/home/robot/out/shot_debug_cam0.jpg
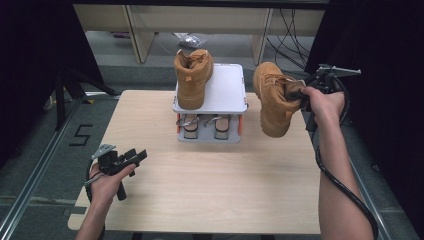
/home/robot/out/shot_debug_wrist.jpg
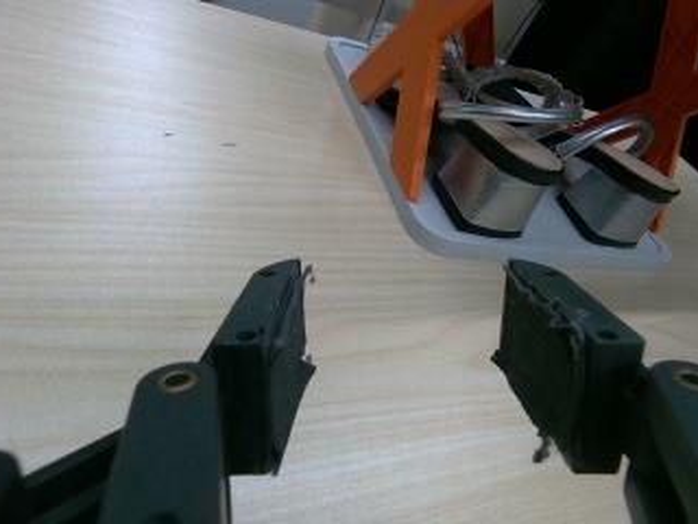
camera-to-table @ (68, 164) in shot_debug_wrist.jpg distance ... 8.6 inches.
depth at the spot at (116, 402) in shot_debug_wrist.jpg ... 6.0 inches.
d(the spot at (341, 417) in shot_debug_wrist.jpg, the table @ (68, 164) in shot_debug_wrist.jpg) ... 6.6 inches.
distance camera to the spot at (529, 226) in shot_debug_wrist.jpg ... 12.4 inches.
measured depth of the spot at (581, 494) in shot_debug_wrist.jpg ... 7.5 inches.
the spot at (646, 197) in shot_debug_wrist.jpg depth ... 12.0 inches.
